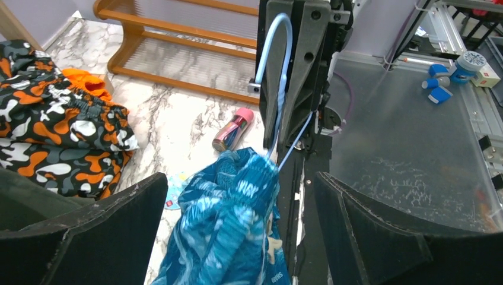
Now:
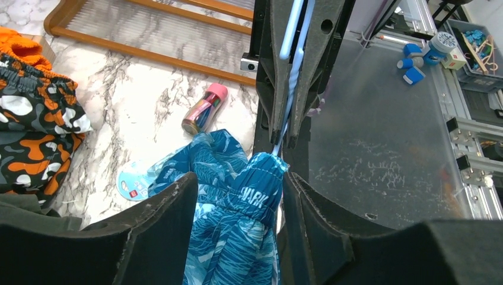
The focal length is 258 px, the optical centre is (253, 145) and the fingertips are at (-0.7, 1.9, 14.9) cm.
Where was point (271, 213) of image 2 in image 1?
[261, 203]
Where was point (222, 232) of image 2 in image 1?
[220, 215]
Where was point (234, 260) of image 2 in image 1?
[227, 235]
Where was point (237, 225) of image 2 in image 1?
[232, 210]
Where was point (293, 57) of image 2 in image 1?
[279, 82]
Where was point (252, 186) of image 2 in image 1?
[246, 180]
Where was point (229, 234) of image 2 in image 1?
[225, 216]
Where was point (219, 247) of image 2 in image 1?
[217, 226]
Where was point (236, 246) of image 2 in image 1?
[230, 225]
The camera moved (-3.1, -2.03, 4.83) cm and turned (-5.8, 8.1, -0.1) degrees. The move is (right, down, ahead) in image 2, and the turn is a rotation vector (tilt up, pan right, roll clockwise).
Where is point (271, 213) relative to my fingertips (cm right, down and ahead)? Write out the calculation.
In image 1: (261, 203)
Lens distortion: small
With the camera's turn undone = (261, 203) rotated by (5.8, -8.1, 0.1) degrees = (224, 176)
Parallax in x = 224 - 271 = -47 px
Pixels from centre = 224 - 253 = -29 px
Depth = (focal length * move right - pixels from centre * move ahead) / parallax = (258 * (-3.1) - (-29) * 4.83) / (-47) = (-799.8 - (-140.07)) / (-47) = -659.73 / (-47) = 14.0 cm
Right of the camera = (x - centre x) * depth / focal length = (271 - 253) * 14.0 / 258 = 1.0 cm
Down from the camera = (y - centre y) * depth / focal length = (213 - 145) * 14.0 / 258 = 3.7 cm
From the fingertips = (right, down, depth) - fingertips = (1.0, 3.7, 14.0) - (-0.7, 1.9, 14.9) = (1.7, 1.8, -0.9) cm
Between the fingers? yes
